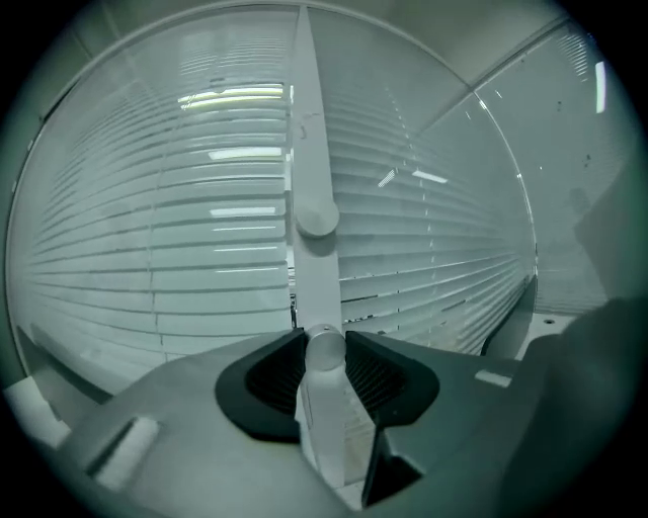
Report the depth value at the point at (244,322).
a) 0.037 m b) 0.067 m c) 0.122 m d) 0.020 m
c) 0.122 m

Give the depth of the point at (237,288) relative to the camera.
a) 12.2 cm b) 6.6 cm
a) 12.2 cm

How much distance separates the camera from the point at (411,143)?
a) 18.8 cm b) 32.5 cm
a) 18.8 cm

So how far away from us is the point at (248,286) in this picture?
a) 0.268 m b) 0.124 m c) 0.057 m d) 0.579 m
b) 0.124 m

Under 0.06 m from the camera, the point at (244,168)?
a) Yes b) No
b) No

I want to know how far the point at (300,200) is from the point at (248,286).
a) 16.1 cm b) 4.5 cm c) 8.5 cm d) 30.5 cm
c) 8.5 cm

